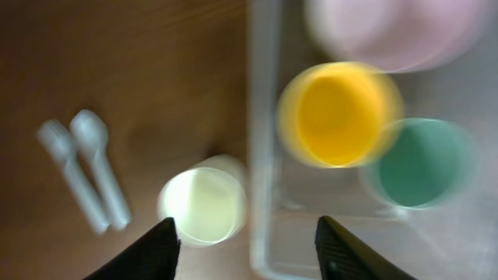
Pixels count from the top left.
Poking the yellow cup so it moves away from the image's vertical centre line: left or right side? left
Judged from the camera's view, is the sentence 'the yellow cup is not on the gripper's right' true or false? false
